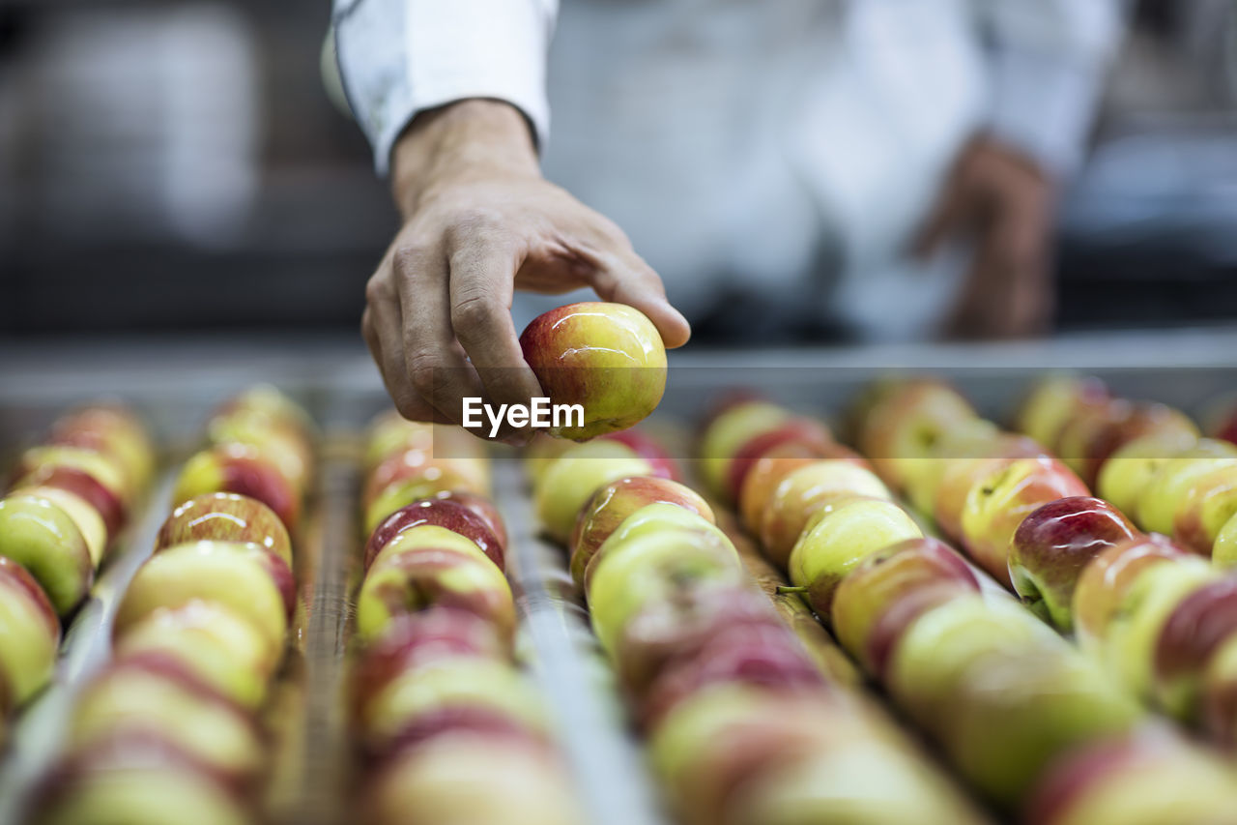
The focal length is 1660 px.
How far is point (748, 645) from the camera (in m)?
0.651
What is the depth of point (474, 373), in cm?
82.5
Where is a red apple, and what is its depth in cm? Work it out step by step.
Location: (733, 666)
Edges: (644, 695), (804, 649)
Span in the image = √((804 - 644)² + (695 - 649)²) = 166 px
Real span ≈ 6.6 cm
Depth = focal length × real span / span in the image = 1660 × 6.6 / 166 = 66.0 cm
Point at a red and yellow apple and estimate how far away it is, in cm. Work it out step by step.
Location: (597, 365)
Edges: (533, 318), (656, 406)
Span in the image = √((656 - 533)² + (406 - 318)²) = 151 px
Real span ≈ 7.5 cm
Depth = focal length × real span / span in the image = 1660 × 7.5 / 151 = 82.5 cm
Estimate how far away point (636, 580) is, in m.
0.725
